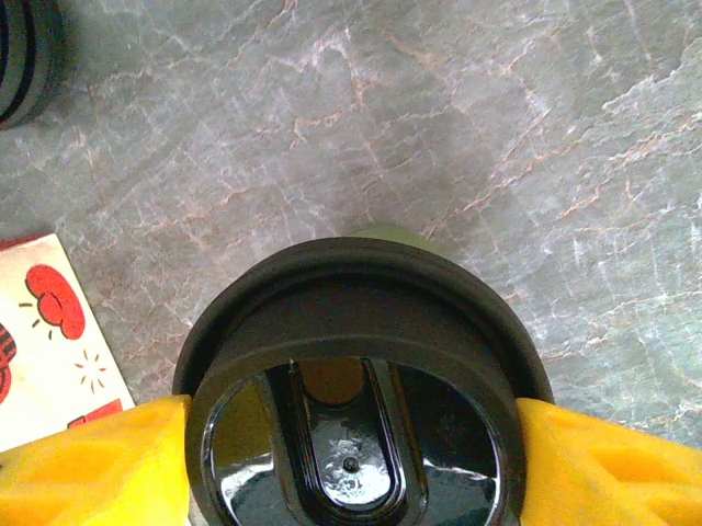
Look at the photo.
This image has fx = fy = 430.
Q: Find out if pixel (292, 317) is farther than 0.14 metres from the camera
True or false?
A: false
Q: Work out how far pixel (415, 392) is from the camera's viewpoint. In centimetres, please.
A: 8.2 centimetres
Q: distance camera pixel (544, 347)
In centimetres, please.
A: 20.8 centimetres
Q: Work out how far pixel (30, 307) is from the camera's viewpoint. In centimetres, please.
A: 19.9 centimetres
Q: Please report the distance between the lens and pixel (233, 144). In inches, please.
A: 7.8 inches
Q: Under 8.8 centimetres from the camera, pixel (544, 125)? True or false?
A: false
